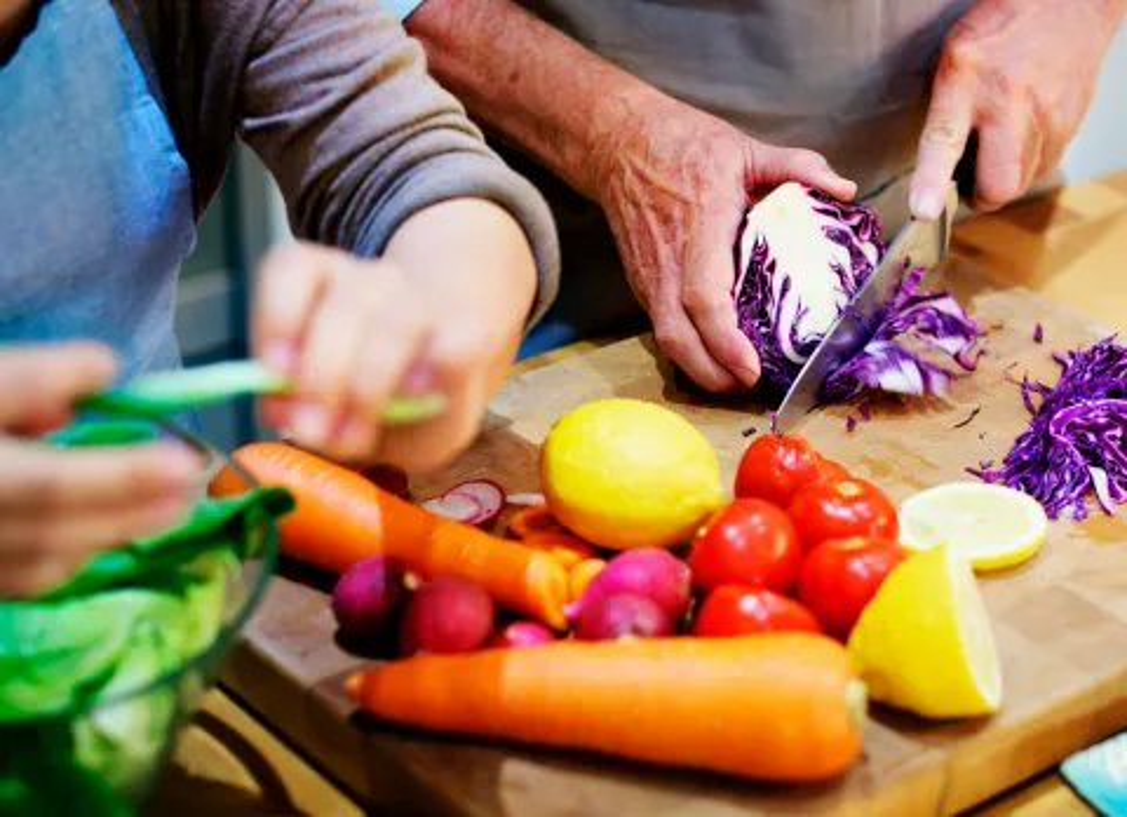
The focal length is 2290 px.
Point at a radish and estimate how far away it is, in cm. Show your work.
Location: (642, 583)
Endpoints: (569, 606), (691, 578)
Span in the image = sqrt((691 - 569)**2 + (606 - 578)**2) = 125 px
Actual span ~ 5.0 cm
Depth = focal length * actual span / span in the image = 2290 * 5.0 / 125 = 91.6 cm
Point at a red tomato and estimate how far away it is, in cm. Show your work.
Location: (750, 613)
Endpoints: (698, 613), (813, 613)
Span in the image = 813 - 698 = 115 px
Actual span ~ 4.5 cm
Depth = focal length * actual span / span in the image = 2290 * 4.5 / 115 = 89.6 cm
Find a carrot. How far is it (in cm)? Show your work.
Location: (644, 703)
Endpoints: (348, 689), (860, 712)
Span in the image = sqrt((860 - 348)**2 + (712 - 689)**2) = 513 px
Actual span ~ 19.3 cm
Depth = focal length * actual span / span in the image = 2290 * 19.3 / 513 = 86.2 cm
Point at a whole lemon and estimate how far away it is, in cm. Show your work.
Location: (630, 475)
Endpoints: (541, 454), (724, 498)
Span in the image = sqrt((724 - 541)**2 + (498 - 454)**2) = 188 px
Actual span ~ 8.1 cm
Depth = focal length * actual span / span in the image = 2290 * 8.1 / 188 = 98.7 cm
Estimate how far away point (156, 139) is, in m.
0.990
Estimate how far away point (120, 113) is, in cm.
97.5
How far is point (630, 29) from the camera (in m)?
1.257
